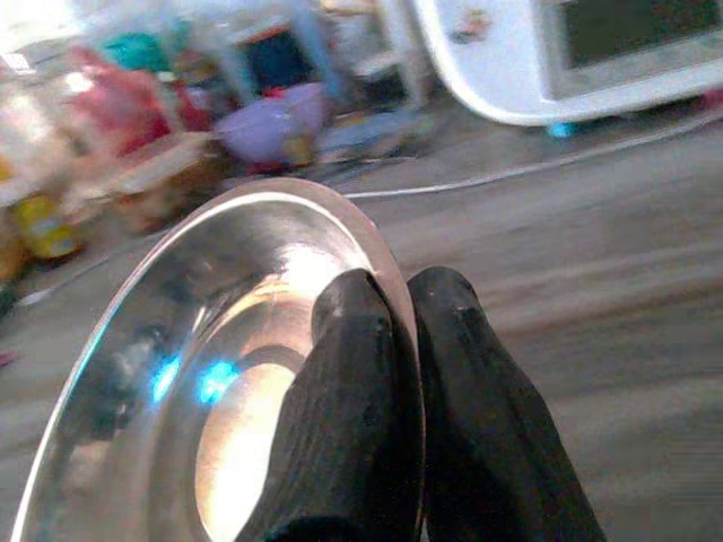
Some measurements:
Q1. What's the range from the camera to the spot at (122, 247)? Answer in a sentence.
A1. The spot at (122, 247) sits about 18.8 in away.

Q2. Quick one: depth of the spot at (380, 115)? Answer in a sentence.
A2. The spot at (380, 115) sits about 19.3 in away.

Q3. I need to know: is the spot at (112, 424) over 10 in from the camera?
A3. No

Q4. Tell me the distance between the spot at (112, 424) and the spot at (122, 247). Tell me briefly.
A4. About 14.6 in, straight-line.

Q5. How far is the spot at (547, 273) from me, looking through this camera? Tell me briefly.
A5. 8.4 in, roughly.

